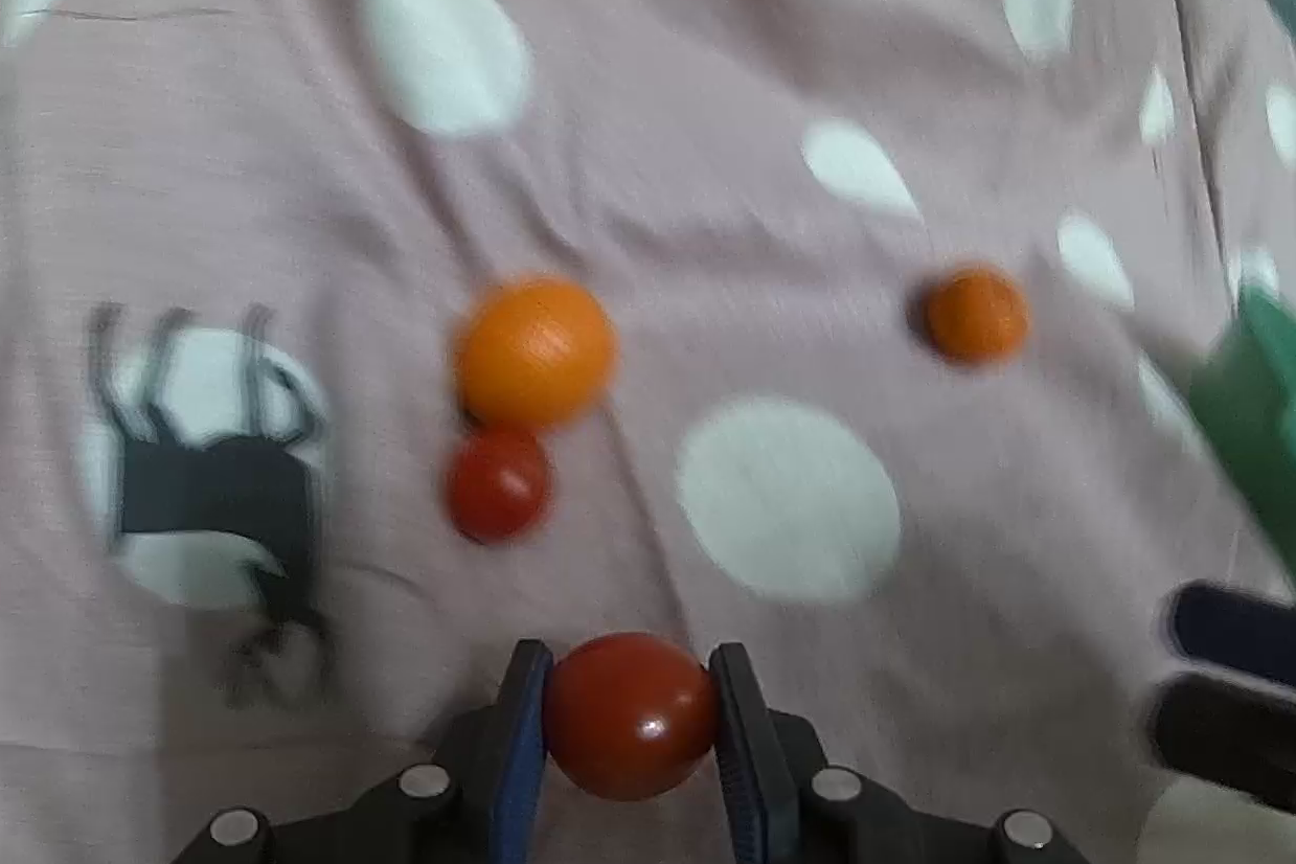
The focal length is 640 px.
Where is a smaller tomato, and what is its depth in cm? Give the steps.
Position in the image: (498, 483)
Endpoints: (498, 433), (498, 544)
Size in the image = 544 - 433 = 111 px
Actual size ≈ 2.6 cm
Depth = focal length × actual size / size in the image = 640 × 2.6 / 111 = 15.0 cm
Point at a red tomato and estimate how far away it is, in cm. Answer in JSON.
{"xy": [631, 713], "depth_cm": 9.6}
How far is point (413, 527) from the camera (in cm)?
12.3
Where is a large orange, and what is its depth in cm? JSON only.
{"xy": [535, 350], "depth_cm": 15.0}
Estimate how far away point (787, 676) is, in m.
0.147
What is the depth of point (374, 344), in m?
0.141
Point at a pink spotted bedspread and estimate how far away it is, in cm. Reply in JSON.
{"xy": [742, 130], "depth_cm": 22.4}
